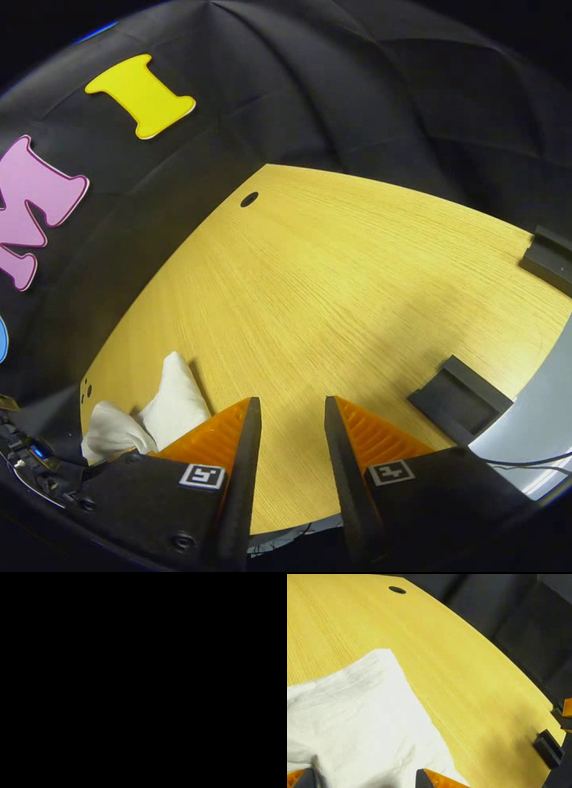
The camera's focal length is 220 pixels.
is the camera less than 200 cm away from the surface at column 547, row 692 yep
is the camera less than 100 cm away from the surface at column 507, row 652 yep
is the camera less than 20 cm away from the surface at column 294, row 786 yep
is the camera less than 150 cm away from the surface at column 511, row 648 yep
